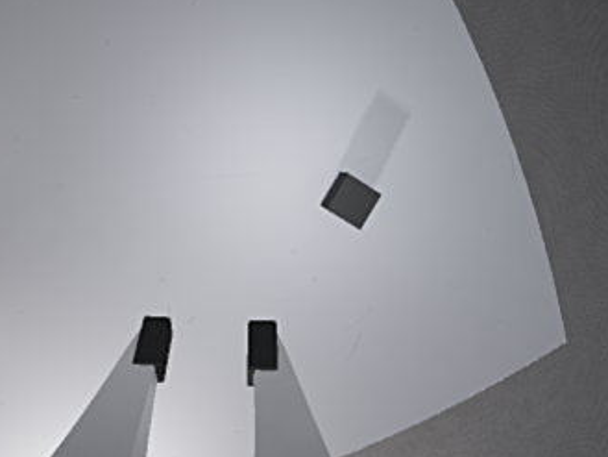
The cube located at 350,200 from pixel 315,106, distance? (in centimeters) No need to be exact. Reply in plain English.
About 8 centimeters.
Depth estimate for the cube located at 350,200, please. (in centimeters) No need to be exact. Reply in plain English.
The cube located at 350,200 sits about 35 centimeters away.
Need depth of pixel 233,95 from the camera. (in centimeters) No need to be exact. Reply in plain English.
About 36 centimeters from the camera.
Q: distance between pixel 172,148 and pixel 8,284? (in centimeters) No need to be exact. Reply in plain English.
approx 19 centimeters
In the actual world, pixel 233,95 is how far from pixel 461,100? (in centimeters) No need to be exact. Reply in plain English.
19 centimeters or so.
